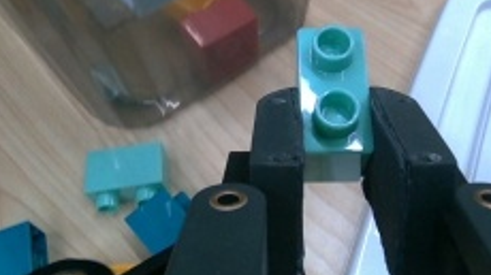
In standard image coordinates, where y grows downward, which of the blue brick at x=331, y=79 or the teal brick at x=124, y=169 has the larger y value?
The teal brick.

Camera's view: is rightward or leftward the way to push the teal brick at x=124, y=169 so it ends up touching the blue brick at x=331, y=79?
Rightward.

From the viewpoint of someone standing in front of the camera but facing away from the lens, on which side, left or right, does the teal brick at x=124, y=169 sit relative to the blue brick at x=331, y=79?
Left.

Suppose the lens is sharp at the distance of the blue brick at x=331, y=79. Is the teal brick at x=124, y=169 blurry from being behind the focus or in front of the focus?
Behind the focus.

